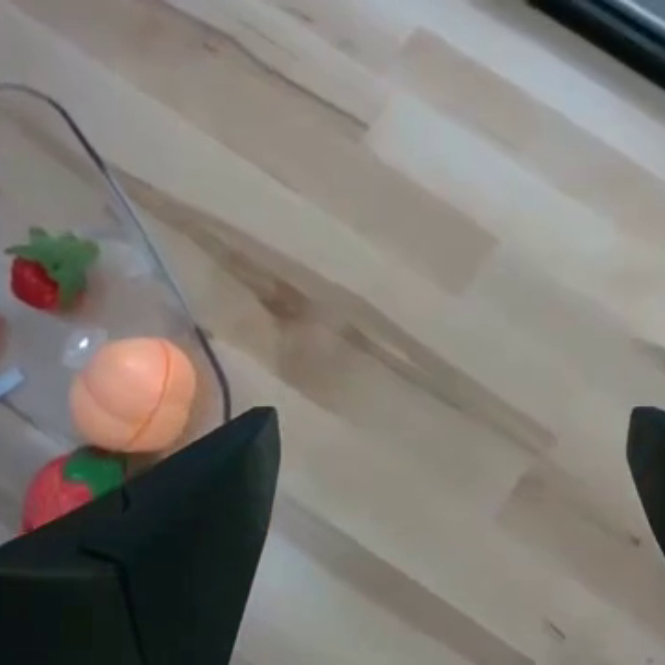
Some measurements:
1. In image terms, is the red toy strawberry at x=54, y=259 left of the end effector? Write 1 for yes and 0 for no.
1
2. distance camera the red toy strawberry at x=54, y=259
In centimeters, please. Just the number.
28
